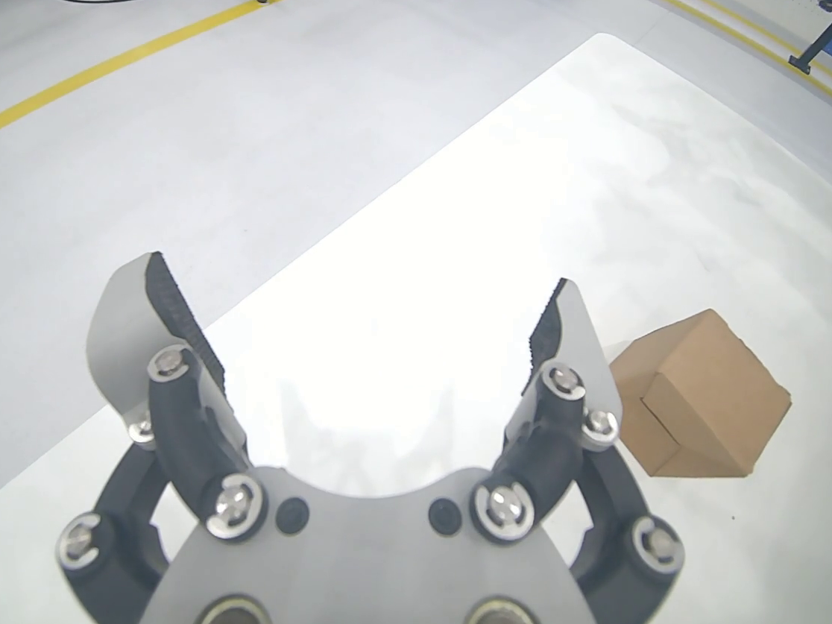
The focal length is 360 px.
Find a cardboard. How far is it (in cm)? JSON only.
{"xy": [704, 407], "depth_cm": 21.2}
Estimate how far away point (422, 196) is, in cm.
37.1
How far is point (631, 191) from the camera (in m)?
0.407
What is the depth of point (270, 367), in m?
0.273
